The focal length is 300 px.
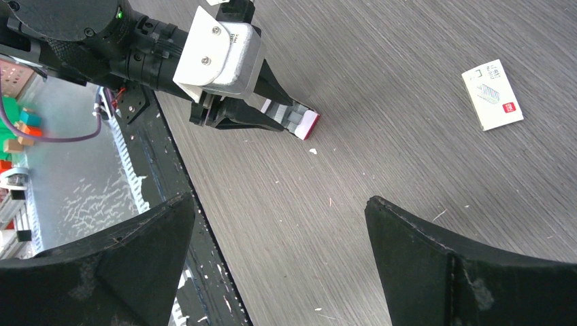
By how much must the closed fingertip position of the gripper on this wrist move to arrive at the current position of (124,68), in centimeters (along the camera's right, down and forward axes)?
(-12.9, -9.9, 9.0)

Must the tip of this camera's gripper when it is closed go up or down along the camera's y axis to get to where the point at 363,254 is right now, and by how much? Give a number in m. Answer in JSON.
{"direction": "down", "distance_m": 0.077}

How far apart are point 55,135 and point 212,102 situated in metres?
0.663

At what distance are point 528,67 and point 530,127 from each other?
5.5 cm

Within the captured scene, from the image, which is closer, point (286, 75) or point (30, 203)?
point (286, 75)

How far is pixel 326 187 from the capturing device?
34.7 centimetres

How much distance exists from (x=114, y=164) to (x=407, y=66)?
20.77 inches

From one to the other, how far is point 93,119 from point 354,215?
1.915 ft

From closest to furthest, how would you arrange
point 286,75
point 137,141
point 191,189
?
1. point 286,75
2. point 191,189
3. point 137,141

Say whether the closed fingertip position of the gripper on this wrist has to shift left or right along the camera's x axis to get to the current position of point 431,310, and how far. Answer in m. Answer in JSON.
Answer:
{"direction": "right", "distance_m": 0.045}

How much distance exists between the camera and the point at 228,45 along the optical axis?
17.4cm

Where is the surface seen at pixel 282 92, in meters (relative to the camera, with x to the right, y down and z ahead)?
(-0.002, -0.080, 0.316)

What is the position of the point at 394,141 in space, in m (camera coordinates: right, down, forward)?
(0.117, -0.027, 0.314)

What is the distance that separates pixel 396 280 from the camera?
111mm

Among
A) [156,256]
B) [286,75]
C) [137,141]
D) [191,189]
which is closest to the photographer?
[156,256]

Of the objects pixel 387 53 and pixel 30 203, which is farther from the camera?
pixel 30 203

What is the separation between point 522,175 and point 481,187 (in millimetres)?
33

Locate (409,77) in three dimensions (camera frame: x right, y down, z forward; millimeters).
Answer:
(133, -95, 313)

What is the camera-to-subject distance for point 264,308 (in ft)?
1.219

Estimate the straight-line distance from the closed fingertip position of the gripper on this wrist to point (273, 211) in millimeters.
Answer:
234

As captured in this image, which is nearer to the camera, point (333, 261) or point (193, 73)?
point (193, 73)

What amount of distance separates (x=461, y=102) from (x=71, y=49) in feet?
1.088

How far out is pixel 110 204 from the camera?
552 mm

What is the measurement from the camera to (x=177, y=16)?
516 mm

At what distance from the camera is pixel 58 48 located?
19.9 cm

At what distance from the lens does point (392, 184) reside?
0.311 m

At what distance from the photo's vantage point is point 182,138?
18.82 inches
